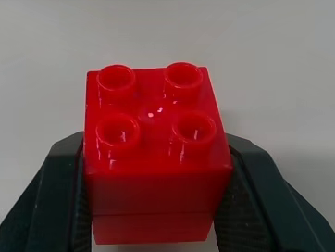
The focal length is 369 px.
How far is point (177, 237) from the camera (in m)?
0.09
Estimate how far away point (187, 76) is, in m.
0.08
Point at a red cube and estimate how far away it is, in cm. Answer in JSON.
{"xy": [154, 152], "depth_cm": 7.4}
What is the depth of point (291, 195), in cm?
6.5
